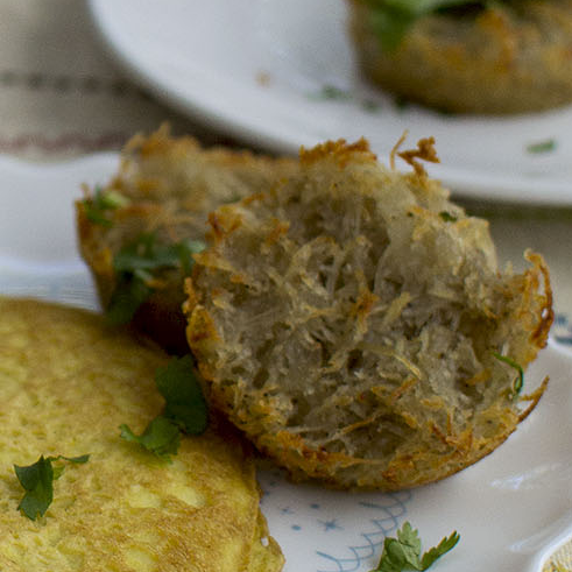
A string stretched from the surface at (457, 375) to the surface at (196, 430) would measure two inches.
The distance from the browned hash brown crust near (365, 322) to the surface at (13, 392) is three inches.
When the surface at (457, 375) and the surface at (403, 65) are compared by camera distance, the farther is the surface at (403, 65).
The estimated depth of the browned hash brown crust near (365, 322) from the camera is twenty-one inches.
In this image, the depth of the surface at (196, 430) is roughly twenty-one inches.
